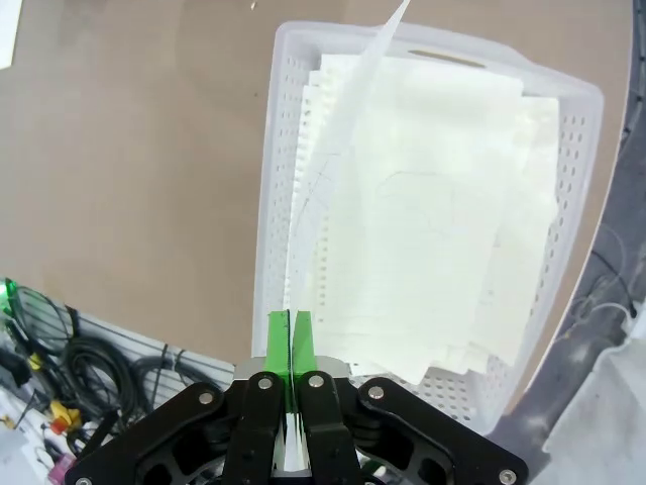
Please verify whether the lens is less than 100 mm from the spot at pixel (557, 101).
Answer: no
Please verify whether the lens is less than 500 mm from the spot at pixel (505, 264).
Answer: yes
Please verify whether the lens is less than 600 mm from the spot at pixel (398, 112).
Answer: yes
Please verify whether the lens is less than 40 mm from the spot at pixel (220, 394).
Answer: no
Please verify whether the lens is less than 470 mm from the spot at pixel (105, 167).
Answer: yes
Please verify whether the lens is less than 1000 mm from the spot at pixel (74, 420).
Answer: yes
